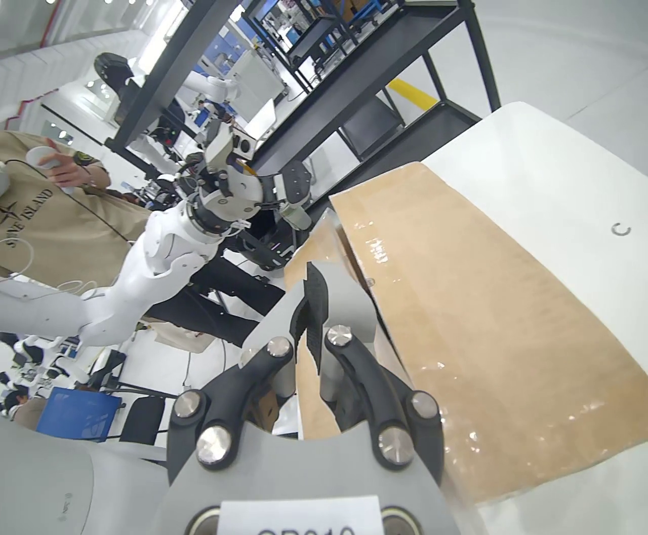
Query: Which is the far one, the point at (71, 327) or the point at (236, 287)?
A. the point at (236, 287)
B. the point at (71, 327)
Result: A.
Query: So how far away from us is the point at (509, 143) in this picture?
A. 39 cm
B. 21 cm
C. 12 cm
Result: A.
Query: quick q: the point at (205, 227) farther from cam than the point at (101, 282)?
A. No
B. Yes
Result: A.
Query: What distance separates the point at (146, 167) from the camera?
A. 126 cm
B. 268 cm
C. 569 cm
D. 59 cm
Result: D.
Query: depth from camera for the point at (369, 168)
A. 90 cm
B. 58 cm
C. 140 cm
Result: A.
